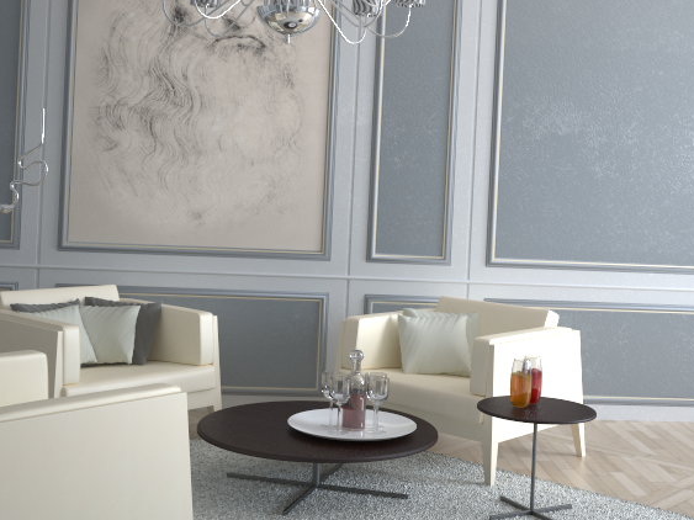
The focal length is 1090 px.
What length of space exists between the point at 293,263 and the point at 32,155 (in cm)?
133

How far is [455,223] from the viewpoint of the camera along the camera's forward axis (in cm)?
533

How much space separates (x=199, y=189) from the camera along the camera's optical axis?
17.2 feet

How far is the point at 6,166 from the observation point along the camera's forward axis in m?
5.18

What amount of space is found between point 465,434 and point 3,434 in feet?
6.76

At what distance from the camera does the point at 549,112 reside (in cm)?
532

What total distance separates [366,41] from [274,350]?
156 centimetres

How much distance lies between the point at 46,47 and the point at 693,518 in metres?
3.49

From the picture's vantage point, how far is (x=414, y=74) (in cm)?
526

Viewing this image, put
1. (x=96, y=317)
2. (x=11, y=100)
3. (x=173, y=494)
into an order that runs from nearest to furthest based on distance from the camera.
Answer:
(x=173, y=494) → (x=96, y=317) → (x=11, y=100)

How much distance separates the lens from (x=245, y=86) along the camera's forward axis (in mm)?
5213

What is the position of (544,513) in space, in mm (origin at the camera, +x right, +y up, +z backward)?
(693, -886, -3900)

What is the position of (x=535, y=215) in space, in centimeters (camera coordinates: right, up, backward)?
(93, 22, -536)

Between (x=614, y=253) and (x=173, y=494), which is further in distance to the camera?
(x=614, y=253)

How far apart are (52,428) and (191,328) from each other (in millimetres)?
1850

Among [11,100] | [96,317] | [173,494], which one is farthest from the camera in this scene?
[11,100]

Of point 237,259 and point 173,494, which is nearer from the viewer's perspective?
point 173,494

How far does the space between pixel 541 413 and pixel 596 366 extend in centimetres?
177

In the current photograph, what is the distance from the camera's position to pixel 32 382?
3.55 metres

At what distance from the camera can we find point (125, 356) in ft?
15.2

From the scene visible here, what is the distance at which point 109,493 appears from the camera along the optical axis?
9.66ft

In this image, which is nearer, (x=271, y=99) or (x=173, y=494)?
(x=173, y=494)

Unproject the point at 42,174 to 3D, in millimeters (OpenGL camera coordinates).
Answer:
(-1440, 407, -5195)
